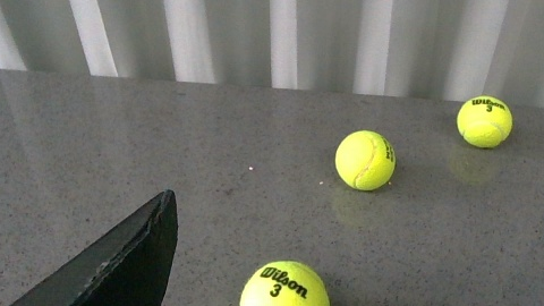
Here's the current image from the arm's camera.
Prompt: Seen from the reverse side of a transparent slide of this photo, which side of the yellow ball near column 484, row 120 is the tennis ball near column 286, row 302 on: right or left?
Response: right

Prompt: If a photographer sorted just the tennis ball near column 286, row 302 and the yellow ball near column 484, row 120 into near and far layers, would the yellow ball near column 484, row 120 go in the foreground or the background?
Response: the background

Prompt: From the viewpoint of someone standing in front of the camera but facing away from the lens, on which side, left or right, does the yellow ball near column 484, row 120 sit relative to the tennis ball near column 286, row 302?
Response: right

